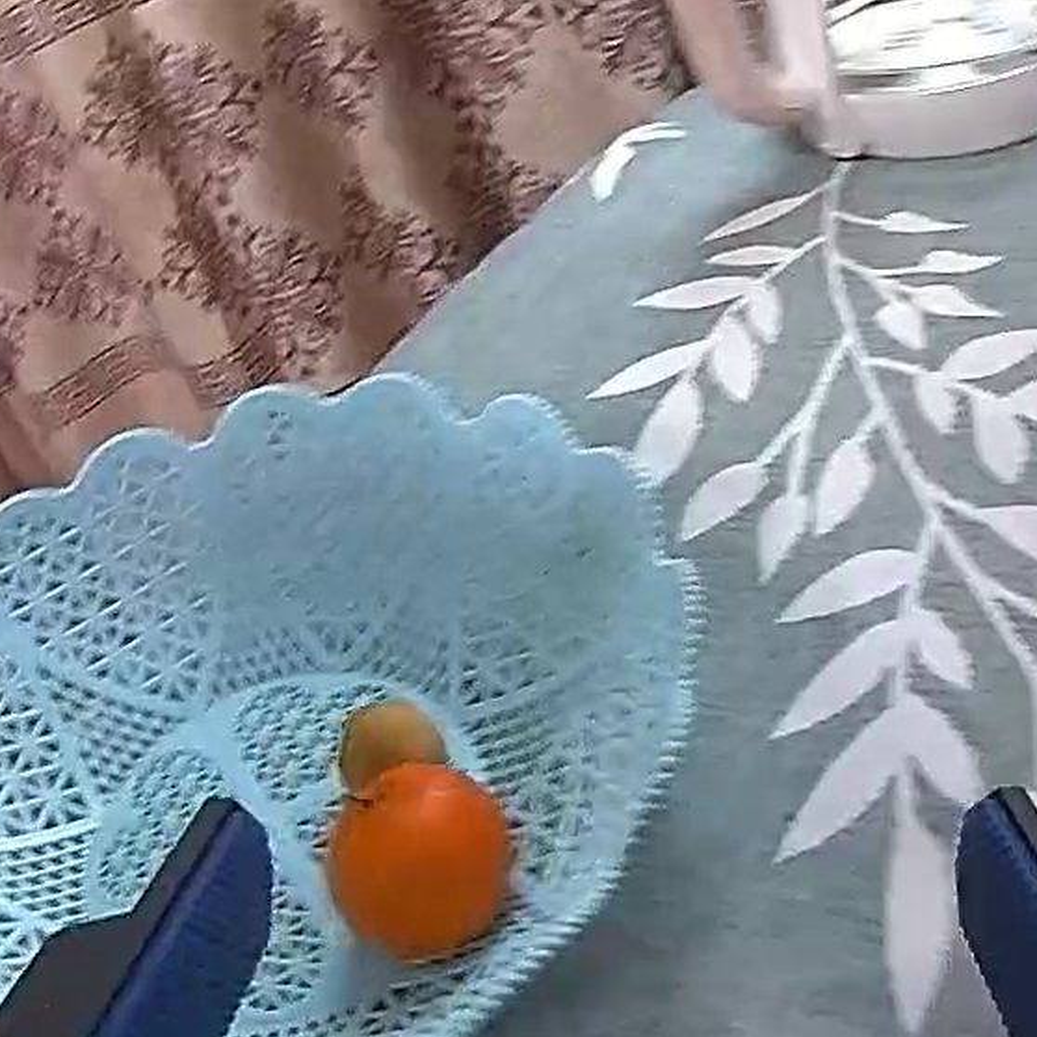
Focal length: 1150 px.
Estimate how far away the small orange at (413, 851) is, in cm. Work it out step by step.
Actual size ≈ 3.6 cm
Edge pixels: (365, 786), (476, 935)
Apparent size = sqrt((476 - 365)^2 + (935 - 786)^2) = 186 px
Depth = focal length * actual size / apparent size = 1150 * 3.6 / 186 = 22.3 cm
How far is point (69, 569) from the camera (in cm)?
29.5
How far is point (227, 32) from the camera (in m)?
0.762
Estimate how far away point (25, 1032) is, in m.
0.075
